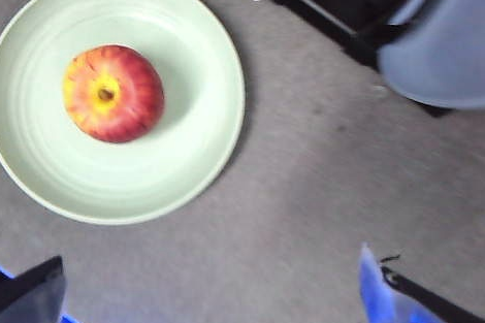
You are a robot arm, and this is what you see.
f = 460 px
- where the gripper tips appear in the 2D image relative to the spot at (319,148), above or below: Below
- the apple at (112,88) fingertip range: 228 mm
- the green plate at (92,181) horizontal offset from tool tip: Left by 101 mm
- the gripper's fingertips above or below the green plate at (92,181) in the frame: Below
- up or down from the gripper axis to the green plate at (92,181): Down
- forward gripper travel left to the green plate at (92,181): 240 mm
